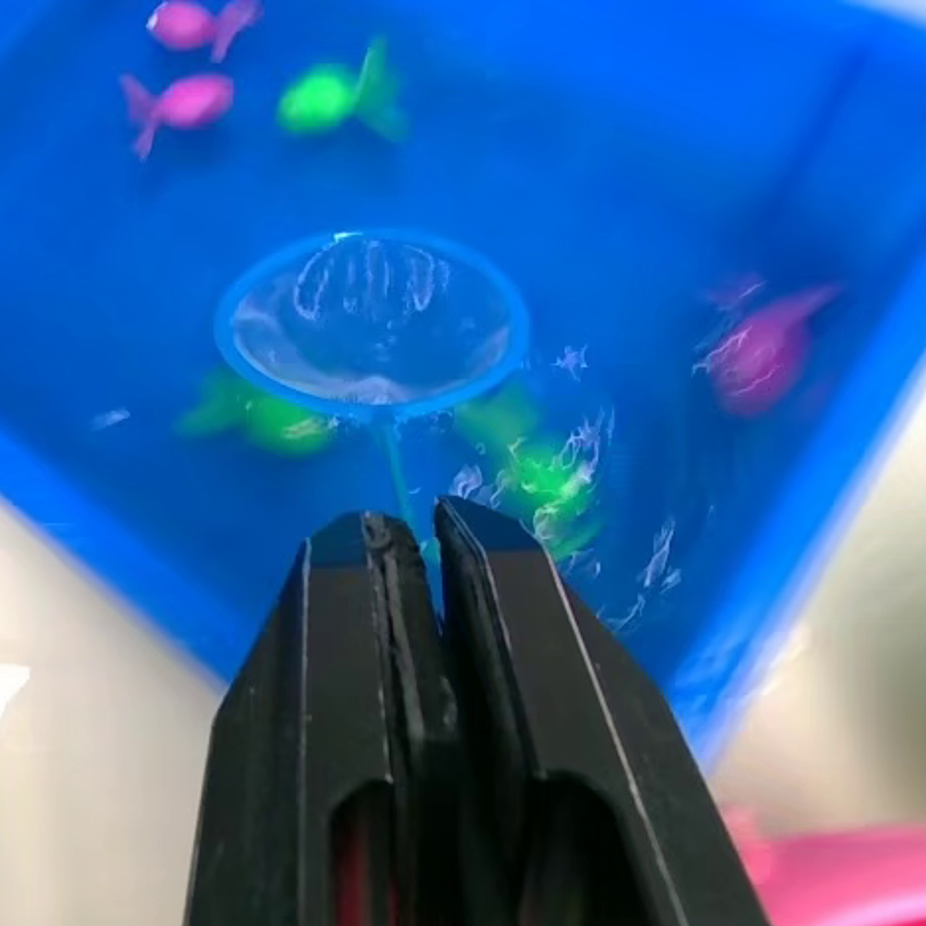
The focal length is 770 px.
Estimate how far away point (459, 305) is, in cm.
18.5
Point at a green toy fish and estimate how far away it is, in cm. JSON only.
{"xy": [330, 93], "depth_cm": 22.5}
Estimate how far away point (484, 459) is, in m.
0.18
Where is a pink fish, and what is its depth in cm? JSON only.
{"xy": [194, 99], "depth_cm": 22.9}
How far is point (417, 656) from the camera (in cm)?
6.7
